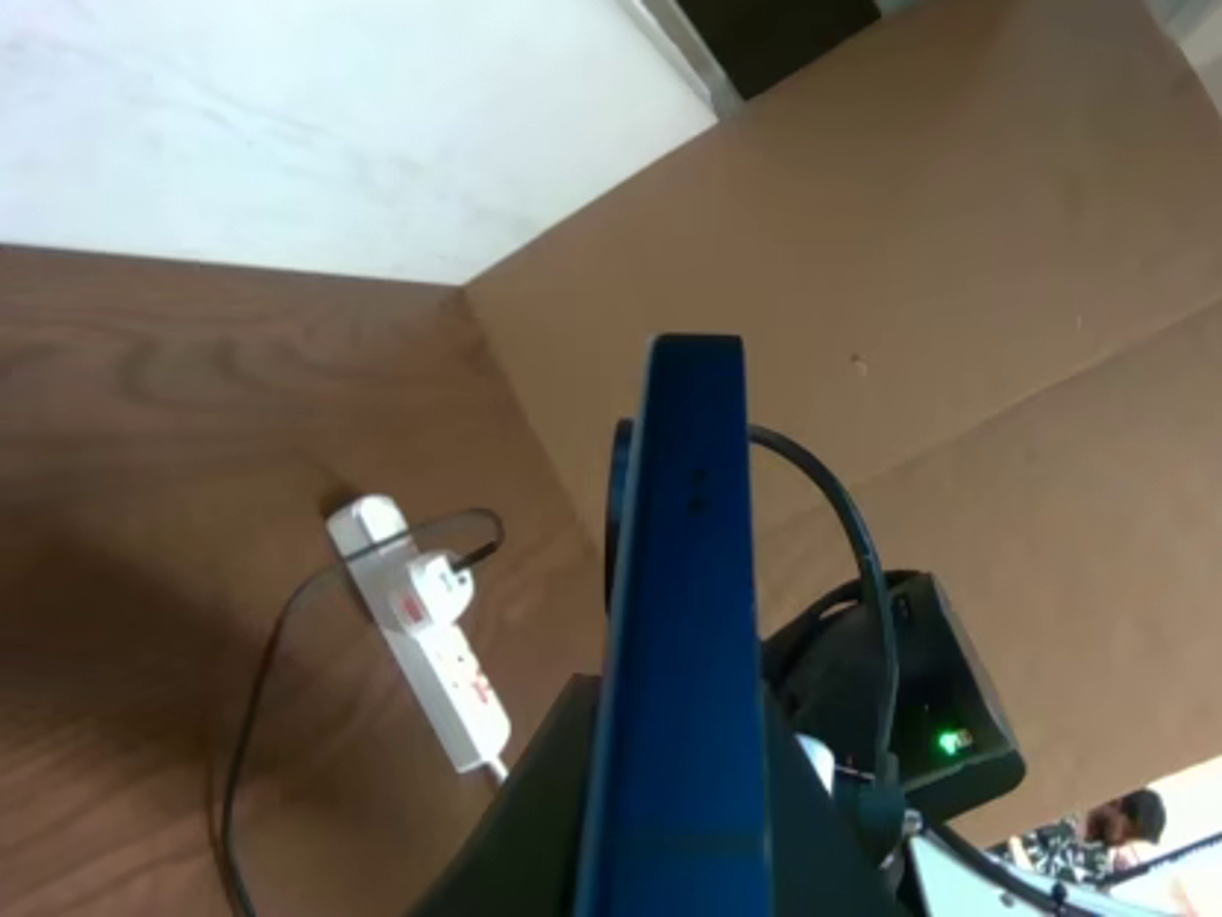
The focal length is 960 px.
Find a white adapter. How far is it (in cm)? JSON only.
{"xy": [412, 589], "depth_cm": 66.0}
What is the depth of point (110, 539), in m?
0.513
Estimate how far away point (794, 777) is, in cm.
7.1
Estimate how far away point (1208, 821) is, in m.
3.120
